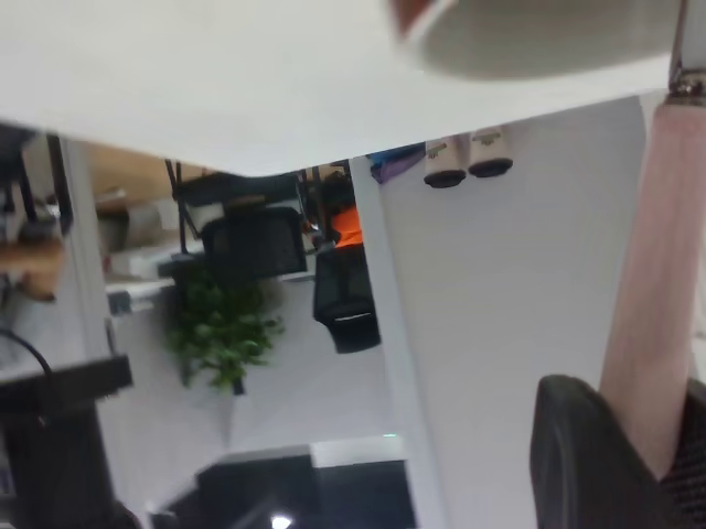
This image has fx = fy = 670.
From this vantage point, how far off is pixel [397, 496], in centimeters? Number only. 400.7
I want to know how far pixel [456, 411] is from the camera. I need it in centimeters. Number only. 158.6
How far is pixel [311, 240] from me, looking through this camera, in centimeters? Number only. 309.8
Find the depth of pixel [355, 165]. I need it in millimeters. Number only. 1582
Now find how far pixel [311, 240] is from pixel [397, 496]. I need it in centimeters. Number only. 178.6
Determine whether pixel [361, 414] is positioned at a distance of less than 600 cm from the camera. Yes
